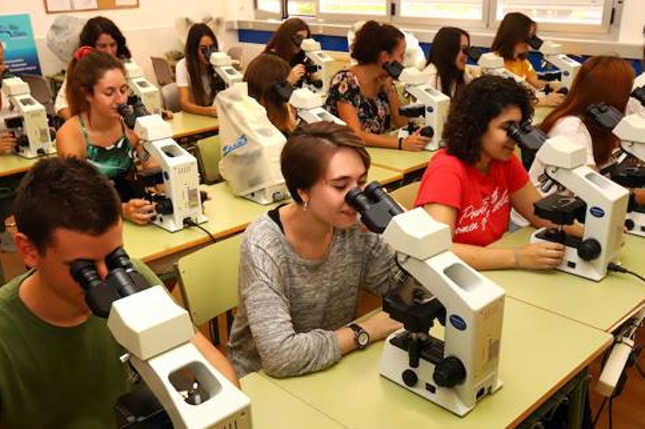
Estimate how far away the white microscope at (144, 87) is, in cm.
369.1
